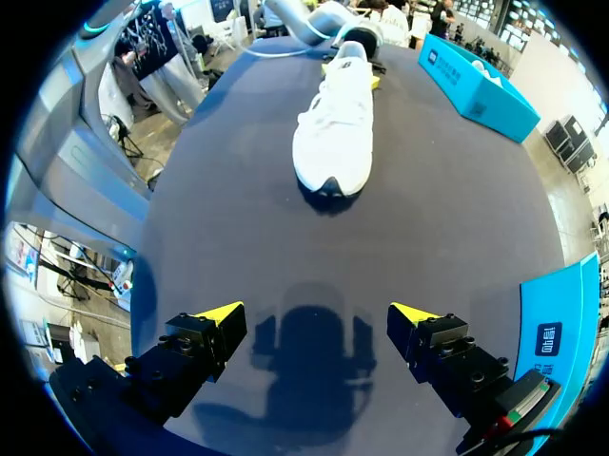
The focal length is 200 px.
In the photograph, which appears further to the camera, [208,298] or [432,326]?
[208,298]

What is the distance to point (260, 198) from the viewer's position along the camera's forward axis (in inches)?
9.92

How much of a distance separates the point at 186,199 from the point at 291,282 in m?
0.204

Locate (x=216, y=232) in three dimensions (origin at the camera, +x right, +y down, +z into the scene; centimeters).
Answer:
(-13.1, -0.2, 23.5)

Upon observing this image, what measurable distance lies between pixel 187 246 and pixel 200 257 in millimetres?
28

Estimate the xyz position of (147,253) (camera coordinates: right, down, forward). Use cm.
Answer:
(-26.2, 3.0, 22.3)

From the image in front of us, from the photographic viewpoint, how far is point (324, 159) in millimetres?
206

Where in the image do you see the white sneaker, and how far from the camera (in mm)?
[334, 128], 209 mm

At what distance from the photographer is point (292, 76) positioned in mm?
371

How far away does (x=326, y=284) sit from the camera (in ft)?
0.706

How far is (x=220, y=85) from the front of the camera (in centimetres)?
37.3

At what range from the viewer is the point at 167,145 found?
134.2cm

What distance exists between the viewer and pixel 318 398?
169 mm

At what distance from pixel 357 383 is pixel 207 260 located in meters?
0.231

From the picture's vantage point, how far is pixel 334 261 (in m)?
0.224

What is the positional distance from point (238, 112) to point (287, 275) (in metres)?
0.329

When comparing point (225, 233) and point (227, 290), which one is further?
point (225, 233)

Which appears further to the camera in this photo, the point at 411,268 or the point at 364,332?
the point at 411,268
